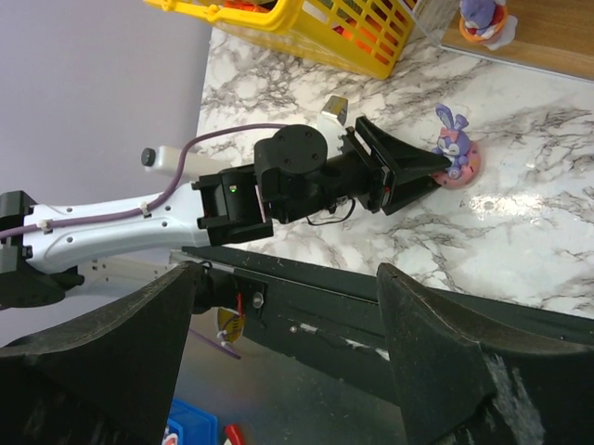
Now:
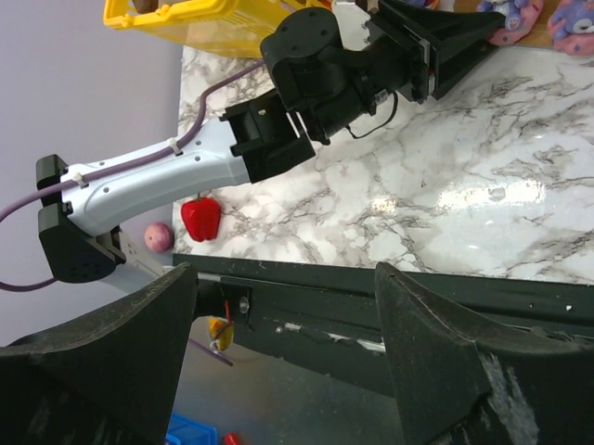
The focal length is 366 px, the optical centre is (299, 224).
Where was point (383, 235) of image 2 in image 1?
[414, 250]
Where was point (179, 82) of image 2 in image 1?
[205, 65]
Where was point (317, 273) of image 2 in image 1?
[338, 277]
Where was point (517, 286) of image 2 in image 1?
[550, 317]
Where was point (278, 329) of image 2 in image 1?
[293, 328]
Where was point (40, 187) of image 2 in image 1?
moved
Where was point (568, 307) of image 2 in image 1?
out of view
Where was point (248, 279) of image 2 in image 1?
[264, 274]
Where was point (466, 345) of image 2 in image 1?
on the gripper
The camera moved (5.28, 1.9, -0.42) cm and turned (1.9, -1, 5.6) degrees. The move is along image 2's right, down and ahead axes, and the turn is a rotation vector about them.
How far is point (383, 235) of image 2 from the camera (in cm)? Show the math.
Same point in image 1: (414, 250)
Lens distortion: small
With the camera's turn undone = (414, 250) rotated by (-1.9, 1, -5.6) degrees = (424, 251)
Shift in x = 424 - 383 = 41 px
Pixels from centre = 424 - 299 = 125 px
Depth = (focal length × move right - pixels from centre × move ahead) / shift = (366 × 5.28 - 125 × (-0.42)) / 41 = (1932.48 - (-52.5)) / 41 = 1984.98 / 41 = 48.4 cm
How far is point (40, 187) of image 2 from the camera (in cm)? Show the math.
Same point in image 1: it moved, so can't triangulate
Estimated depth ≈ 36.7 cm
